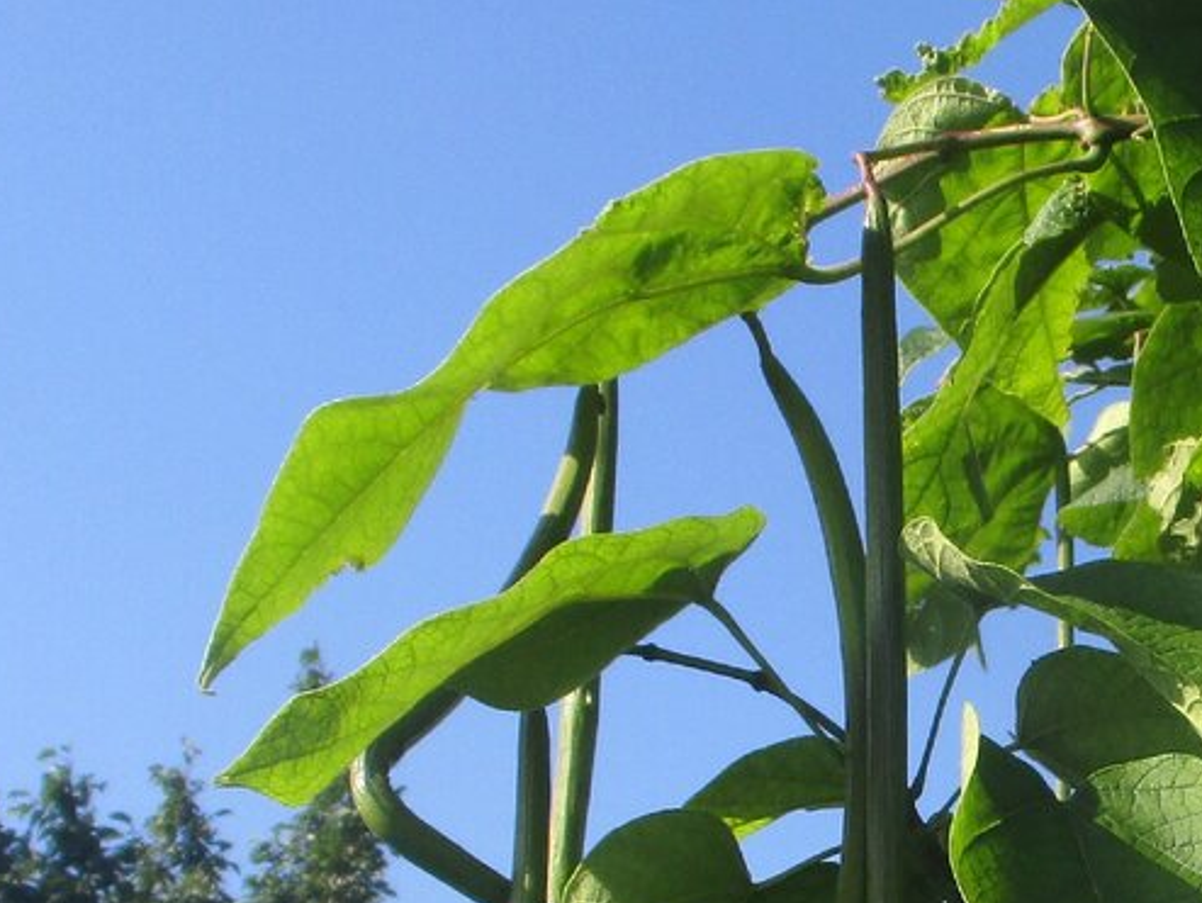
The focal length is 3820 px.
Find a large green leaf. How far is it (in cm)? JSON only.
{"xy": [521, 346], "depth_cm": 90.1}
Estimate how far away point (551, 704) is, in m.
0.90
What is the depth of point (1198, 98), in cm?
92.0
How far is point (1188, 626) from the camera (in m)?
0.88
